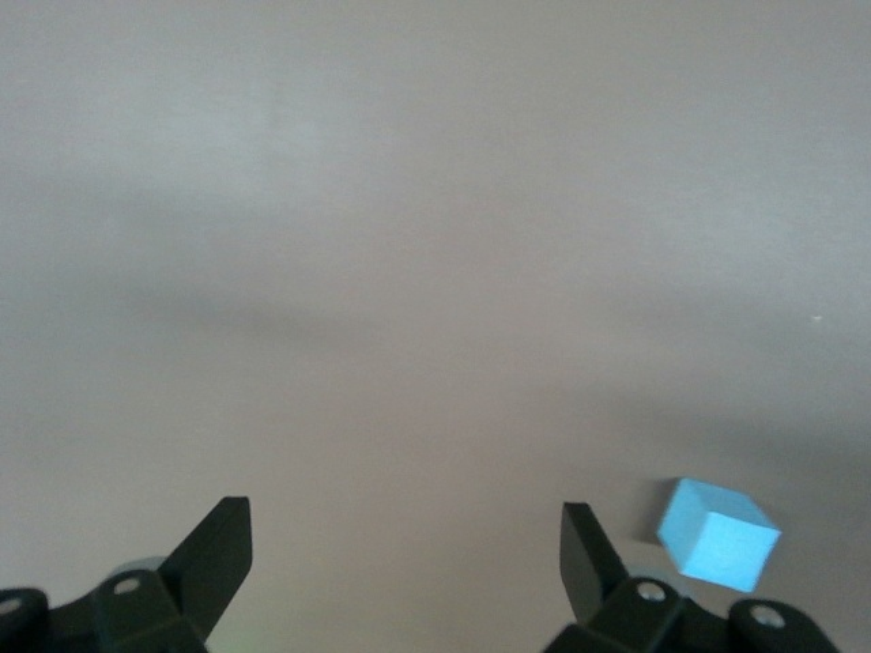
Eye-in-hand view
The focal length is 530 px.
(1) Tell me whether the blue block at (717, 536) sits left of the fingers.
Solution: Nope.
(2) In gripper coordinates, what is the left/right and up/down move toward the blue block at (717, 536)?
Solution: 0.236 metres right and 0.127 metres down.
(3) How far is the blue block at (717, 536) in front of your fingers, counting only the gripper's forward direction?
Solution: Approximately 0.252 metres.
